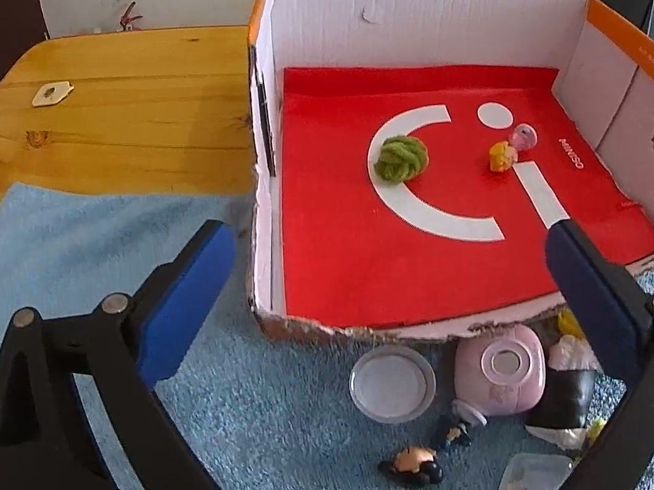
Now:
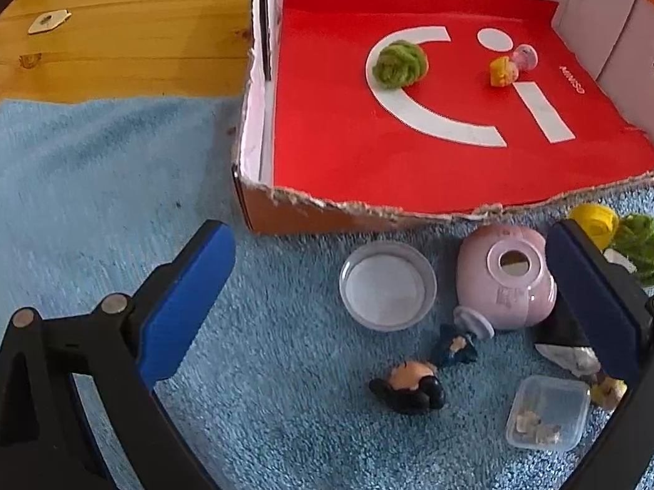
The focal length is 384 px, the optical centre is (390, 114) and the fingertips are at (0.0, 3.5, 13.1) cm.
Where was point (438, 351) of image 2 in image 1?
[437, 438]
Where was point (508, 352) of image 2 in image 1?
[500, 433]
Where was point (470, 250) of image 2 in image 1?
[466, 352]
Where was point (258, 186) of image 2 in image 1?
[273, 316]
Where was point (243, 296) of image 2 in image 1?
[264, 393]
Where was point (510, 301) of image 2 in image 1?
[501, 396]
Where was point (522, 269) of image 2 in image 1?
[513, 367]
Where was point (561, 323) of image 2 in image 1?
[547, 410]
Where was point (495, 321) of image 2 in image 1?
[487, 412]
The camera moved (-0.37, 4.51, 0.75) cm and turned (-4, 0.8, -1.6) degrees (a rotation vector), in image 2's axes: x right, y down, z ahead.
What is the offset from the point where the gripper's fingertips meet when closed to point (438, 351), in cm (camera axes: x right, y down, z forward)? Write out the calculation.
Match in image 1: (437, 438)
Lens distortion: too large to triangulate
Estimated depth ≈ 13.0 cm
Right of the camera ≈ 1.9 cm
Down from the camera ≈ 9.3 cm
From the fingertips = (right, down, depth) − fingertips = (1.9, 9.3, 13.0) − (0.0, 3.5, 13.1) = (1.9, 5.8, -0.1) cm
Between the fingers? no
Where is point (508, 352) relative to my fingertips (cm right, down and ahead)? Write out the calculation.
Match in image 1: (500, 433)
Lens distortion: too large to triangulate
Estimated depth ≈ 14.1 cm
Right of the camera ≈ 5.2 cm
Down from the camera ≈ 10.5 cm
From the fingertips = (right, down, depth) − fingertips = (5.2, 10.5, 14.1) − (0.0, 3.5, 13.1) = (5.2, 7.0, 1.0) cm
Between the fingers? no
